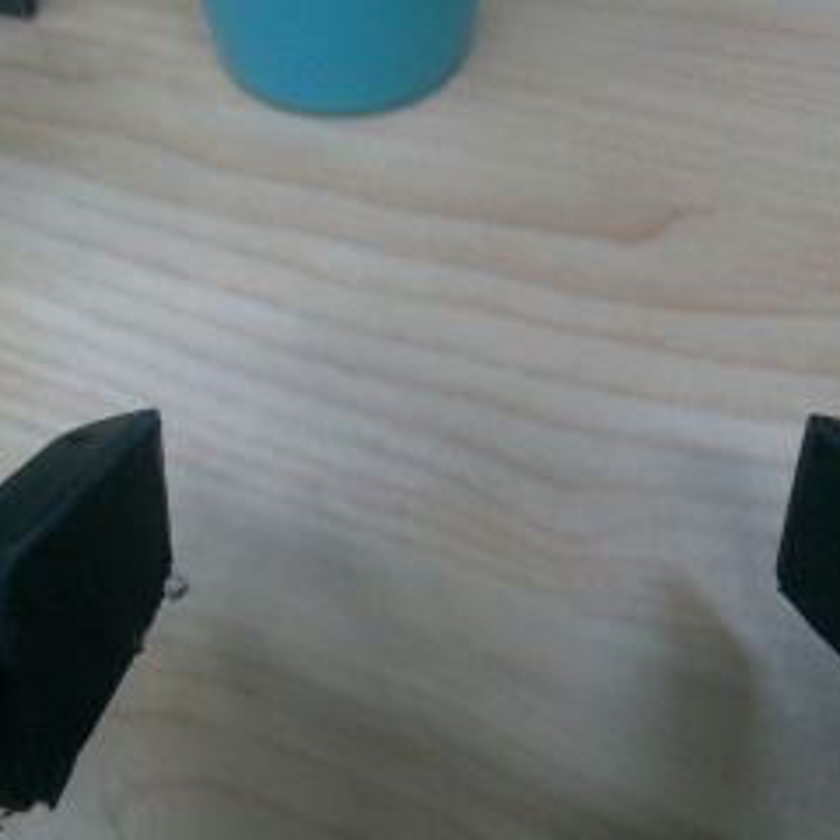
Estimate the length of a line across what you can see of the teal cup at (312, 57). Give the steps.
Real size: about 5.2 cm
Opposite edges: (222, 57), (463, 57)
Apparent size = 463 - 222 = 241 px
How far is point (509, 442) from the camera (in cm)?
12.3
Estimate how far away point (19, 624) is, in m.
0.062
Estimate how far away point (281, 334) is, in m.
0.135
